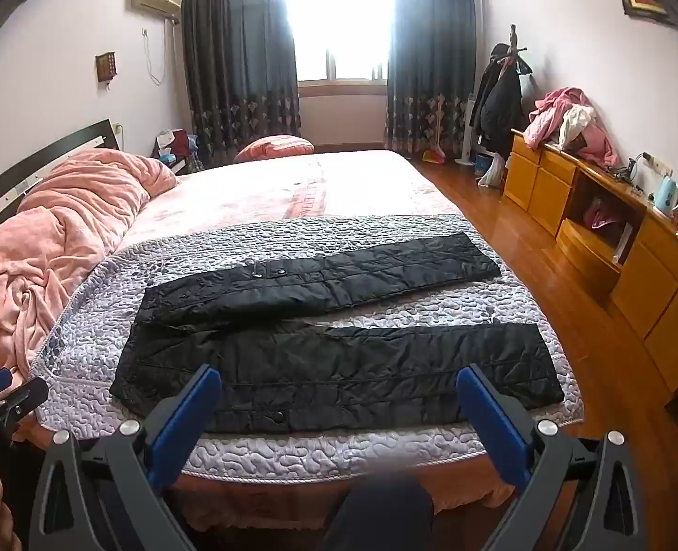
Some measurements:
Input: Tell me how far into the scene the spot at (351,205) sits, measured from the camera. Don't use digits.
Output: four feet
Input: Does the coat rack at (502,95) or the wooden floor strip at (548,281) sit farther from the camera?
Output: the coat rack
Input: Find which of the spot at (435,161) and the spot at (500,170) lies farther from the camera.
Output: the spot at (435,161)
